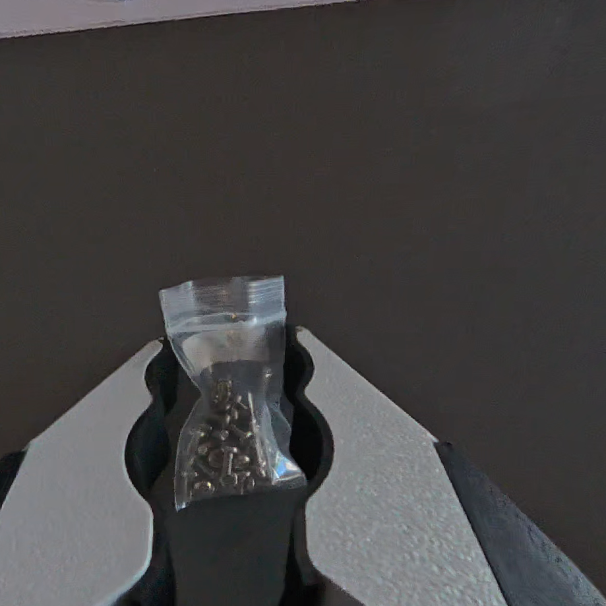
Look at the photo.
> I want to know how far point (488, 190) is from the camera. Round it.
18 cm
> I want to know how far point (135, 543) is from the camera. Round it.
7 cm
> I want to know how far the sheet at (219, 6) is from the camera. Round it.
19 cm
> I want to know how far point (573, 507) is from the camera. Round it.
15 cm
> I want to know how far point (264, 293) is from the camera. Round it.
14 cm
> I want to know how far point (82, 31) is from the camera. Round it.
18 cm
